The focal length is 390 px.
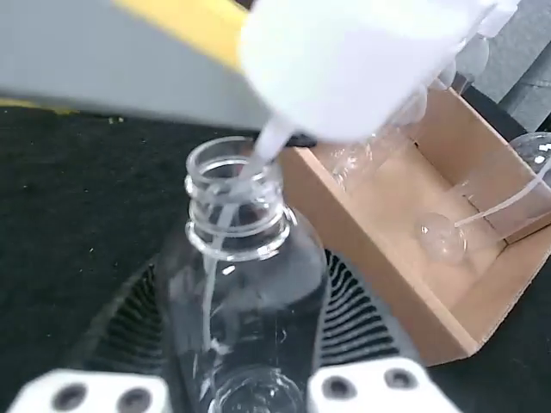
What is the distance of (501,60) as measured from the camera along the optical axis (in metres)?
0.502

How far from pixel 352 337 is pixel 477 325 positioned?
0.145m

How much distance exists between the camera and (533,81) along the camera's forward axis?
508mm

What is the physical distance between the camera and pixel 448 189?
29.1 centimetres

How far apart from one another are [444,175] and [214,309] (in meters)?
0.253

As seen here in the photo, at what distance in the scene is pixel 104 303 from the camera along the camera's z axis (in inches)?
7.36

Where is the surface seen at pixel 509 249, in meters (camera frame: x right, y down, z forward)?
(0.170, 0.033, 0.281)

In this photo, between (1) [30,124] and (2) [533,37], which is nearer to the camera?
(1) [30,124]

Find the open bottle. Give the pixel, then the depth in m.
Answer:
(233, 249), 0.097 m

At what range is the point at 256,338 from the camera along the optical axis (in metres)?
0.106

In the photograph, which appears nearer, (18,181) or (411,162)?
(18,181)

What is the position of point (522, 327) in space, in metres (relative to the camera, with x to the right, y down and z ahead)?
(0.161, 0.080, 0.251)

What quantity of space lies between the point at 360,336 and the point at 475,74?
219mm

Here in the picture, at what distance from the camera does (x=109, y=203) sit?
215 mm

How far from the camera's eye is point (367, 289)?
103 millimetres

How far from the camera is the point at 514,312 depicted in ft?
0.840

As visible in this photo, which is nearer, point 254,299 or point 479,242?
point 254,299

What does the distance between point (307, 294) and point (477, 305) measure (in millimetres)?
168
